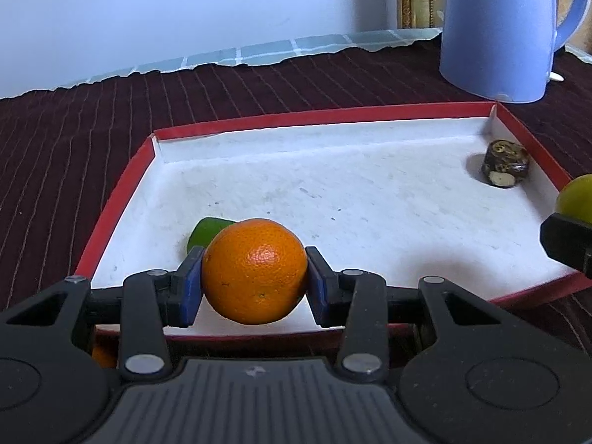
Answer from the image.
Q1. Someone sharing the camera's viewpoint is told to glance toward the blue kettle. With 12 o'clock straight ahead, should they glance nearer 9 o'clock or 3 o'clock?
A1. 3 o'clock

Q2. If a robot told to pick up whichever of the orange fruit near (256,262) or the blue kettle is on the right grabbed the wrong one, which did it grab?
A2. the orange fruit

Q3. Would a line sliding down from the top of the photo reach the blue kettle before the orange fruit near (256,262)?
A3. yes

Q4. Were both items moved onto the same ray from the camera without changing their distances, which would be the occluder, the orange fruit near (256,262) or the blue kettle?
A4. the orange fruit

